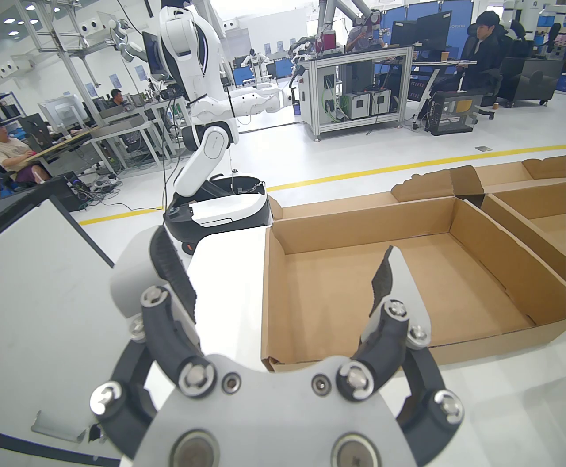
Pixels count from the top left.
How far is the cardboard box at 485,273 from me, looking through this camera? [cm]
I'd estimate 28.2 cm.
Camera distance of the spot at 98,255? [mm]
That's 477 mm.
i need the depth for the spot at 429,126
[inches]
Roughly 99.2 in.
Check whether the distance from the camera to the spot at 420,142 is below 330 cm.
yes
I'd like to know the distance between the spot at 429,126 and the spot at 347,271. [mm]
My estimate is 3168 mm.
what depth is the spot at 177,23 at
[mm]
The depth is 783 mm.
